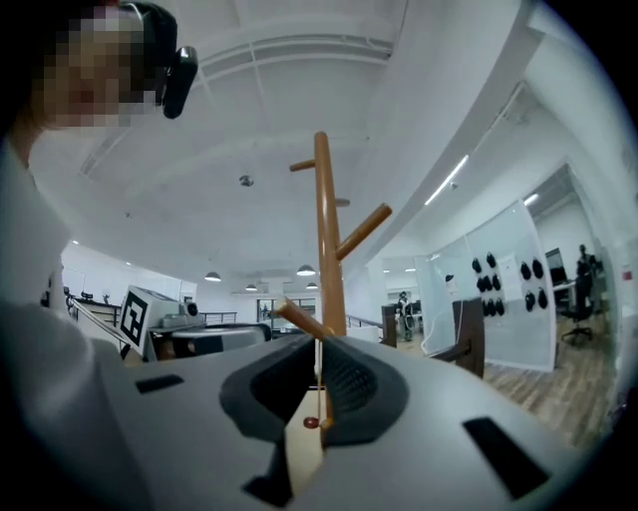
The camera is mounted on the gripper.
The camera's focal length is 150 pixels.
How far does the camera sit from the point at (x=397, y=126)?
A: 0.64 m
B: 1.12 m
B
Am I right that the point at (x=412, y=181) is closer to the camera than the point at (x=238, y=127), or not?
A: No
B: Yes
B
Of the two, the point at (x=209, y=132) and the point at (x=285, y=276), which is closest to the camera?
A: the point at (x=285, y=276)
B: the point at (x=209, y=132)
B
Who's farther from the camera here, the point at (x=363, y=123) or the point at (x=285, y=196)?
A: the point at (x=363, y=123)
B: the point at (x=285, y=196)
B
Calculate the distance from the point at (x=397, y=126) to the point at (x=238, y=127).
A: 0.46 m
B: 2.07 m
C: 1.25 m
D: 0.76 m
B
